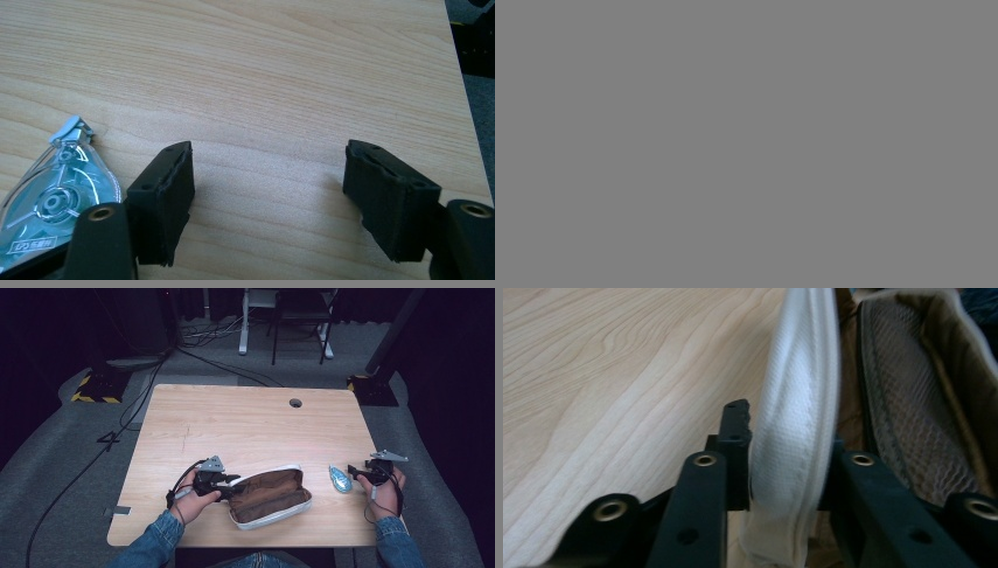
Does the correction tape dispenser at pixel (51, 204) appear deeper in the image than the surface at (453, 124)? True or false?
false
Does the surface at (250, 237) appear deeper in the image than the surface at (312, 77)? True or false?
false
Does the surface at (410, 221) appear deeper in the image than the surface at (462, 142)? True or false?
false
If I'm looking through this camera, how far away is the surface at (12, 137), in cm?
12.1cm
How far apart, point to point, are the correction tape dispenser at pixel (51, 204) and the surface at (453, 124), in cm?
17.6cm
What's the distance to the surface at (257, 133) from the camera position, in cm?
12.1cm
